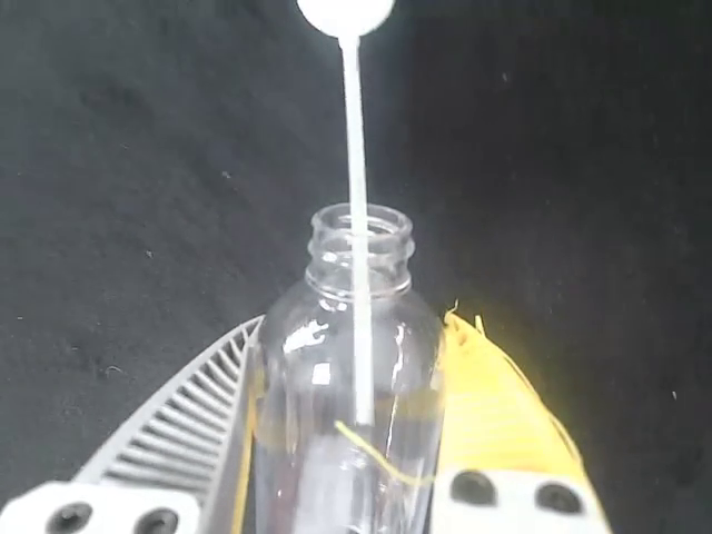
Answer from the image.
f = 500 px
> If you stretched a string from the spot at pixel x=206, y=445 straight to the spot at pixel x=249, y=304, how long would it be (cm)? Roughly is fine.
11 cm
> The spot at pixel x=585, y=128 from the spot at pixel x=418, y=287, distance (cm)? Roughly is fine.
7 cm
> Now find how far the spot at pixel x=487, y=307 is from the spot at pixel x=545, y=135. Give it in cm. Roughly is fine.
6 cm
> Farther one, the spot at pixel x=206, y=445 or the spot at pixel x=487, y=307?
The spot at pixel x=487, y=307
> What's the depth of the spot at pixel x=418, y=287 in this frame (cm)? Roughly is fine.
18 cm
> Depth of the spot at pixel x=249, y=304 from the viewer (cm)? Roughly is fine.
19 cm
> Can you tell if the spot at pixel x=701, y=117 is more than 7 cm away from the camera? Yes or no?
Yes
